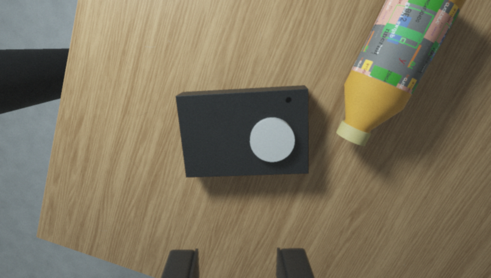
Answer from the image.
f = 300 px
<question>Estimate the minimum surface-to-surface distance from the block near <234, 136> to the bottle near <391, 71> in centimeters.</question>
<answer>around 2.7 cm</answer>
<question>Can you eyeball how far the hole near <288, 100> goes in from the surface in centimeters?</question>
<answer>around 0.5 cm</answer>
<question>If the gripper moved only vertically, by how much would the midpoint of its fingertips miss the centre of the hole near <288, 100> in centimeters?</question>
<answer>around 5.3 cm</answer>
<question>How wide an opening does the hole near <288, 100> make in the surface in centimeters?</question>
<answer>around 0.6 cm</answer>
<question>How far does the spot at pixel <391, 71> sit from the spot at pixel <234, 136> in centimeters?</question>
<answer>around 15.4 cm</answer>
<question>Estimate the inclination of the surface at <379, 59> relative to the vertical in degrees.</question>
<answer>around 50°</answer>
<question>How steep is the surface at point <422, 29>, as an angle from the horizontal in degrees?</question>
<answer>around 2°</answer>
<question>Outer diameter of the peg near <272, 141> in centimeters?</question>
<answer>around 4.4 cm</answer>
